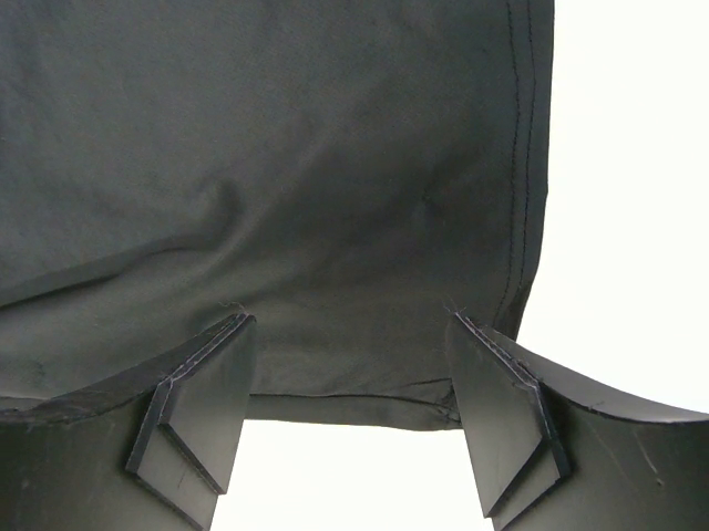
Please tell me the depth of pixel (300, 351) as seen from the camera. In centimeters, please.
20.7

Quick sanity check: pixel (259, 158) more than 9 cm out from the camera? Answer yes or no.
Yes.

I'm checking: pixel (397, 218) further than 8 cm from the camera? Answer yes or no.
Yes.

Is the distance from the camera to pixel (517, 114) smaller than the distance from the camera to pixel (212, 440)? Answer yes or no.
No.

Tell me how far into the scene pixel (293, 156) sits, measured from the camera. In centimeters, please.
17.6

